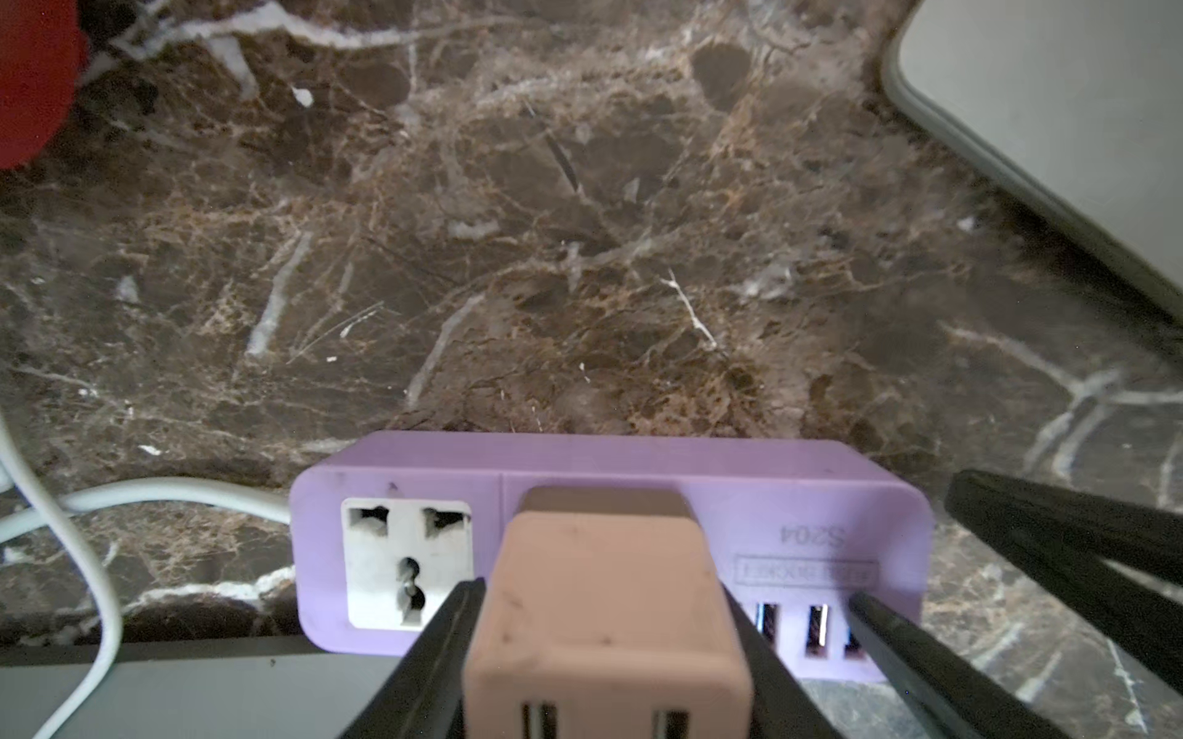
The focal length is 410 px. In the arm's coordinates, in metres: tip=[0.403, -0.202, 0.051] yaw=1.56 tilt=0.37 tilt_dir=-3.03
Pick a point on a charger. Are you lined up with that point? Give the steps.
Charger: at (605, 634)
Where the gripper would land: (592, 523)
Gap right in the picture ≈ 0.005 m
Gap up in the picture ≈ 0.018 m (measured in the arm's xy plane; from this camera angle, the point appears below the landing spot)
Picture right, in the arm's axes = (cos(yaw), sin(yaw)) = (cos(1.56), sin(1.56)) = (0.011, 1.000)
Picture up, in the arm's axes = (-sin(yaw), cos(yaw)) = (-1.000, 0.011)
Move = gap right × picture right + gap up × picture up = 0.005 × (0.011, 1.000) + 0.018 × (-1.000, 0.011) = (-0.018, 0.005) m
Goal = tip + move = (0.403, -0.202) + (-0.018, 0.005) = (0.385, -0.197) m
Length of the move = √((-0.018)² + 0.005²) = 0.019 m
Lined up (within 0.02 m)? 0.019 < 0.02, so yes
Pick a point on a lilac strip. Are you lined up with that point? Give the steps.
Lilac strip: at (800, 487)
Where the gripper would land: (592, 523)
Gap right in the picture ≈ 0.051 m
Gap up in the picture ≈ 0.024 m
Picture right, in the arm's axes = (cos(yaw), sin(yaw)) = (cos(1.56), sin(1.56)) = (0.011, 1.000)
Picture up, in the arm's axes = (-sin(yaw), cos(yaw)) = (-1.000, 0.011)
Move = gap right × picture right + gap up × picture up = 0.051 × (0.011, 1.000) + 0.024 × (-1.000, 0.011) = (-0.023, 0.051) m
Goal = tip + move = (0.403, -0.202) + (-0.023, 0.051) = (0.380, -0.151) m
Length of the move = √((-0.023)² + 0.051²) = 0.056 m
Lined up (within 0.02 m)? 0.056 ≥ 0.02, so no
